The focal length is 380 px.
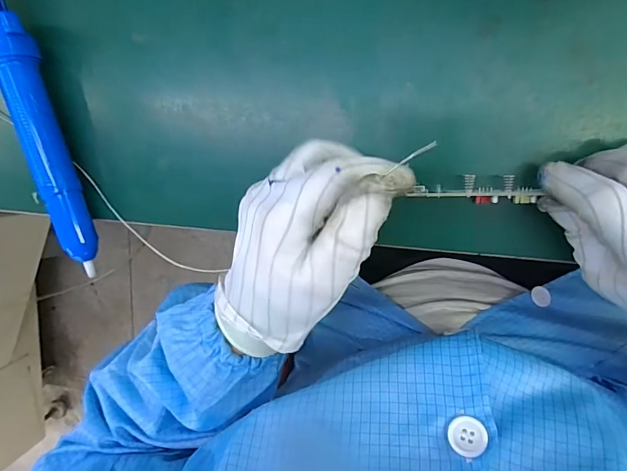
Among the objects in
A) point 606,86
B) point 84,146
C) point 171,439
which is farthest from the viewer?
point 84,146

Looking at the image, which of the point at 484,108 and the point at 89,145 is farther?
the point at 89,145

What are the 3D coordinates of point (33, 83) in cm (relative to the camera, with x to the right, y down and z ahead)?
(-19.8, -10.8, 28.9)

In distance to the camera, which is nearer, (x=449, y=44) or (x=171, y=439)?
(x=449, y=44)

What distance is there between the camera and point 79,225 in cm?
30.9

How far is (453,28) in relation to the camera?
0.773 feet

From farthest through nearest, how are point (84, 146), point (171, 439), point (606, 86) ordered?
point (84, 146) > point (171, 439) > point (606, 86)

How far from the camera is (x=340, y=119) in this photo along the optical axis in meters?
0.261

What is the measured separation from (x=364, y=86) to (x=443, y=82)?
0.171ft

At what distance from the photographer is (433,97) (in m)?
0.246

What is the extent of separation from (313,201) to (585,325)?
1.036ft

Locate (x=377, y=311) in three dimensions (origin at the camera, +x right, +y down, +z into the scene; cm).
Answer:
(6.5, 7.5, 37.7)

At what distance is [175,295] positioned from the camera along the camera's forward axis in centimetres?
28.7

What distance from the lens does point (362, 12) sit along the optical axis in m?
0.243

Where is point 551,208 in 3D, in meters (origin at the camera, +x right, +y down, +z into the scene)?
(0.145, -0.016, 0.221)

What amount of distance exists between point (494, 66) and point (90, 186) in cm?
30.5

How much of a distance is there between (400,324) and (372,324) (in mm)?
29

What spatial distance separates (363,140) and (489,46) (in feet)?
0.323

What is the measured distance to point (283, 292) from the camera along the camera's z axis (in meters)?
0.202

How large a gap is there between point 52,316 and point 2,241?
20.04 inches

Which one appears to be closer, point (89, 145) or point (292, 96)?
point (292, 96)

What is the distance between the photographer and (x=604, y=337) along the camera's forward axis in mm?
342

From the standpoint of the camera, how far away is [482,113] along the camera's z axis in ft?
0.788
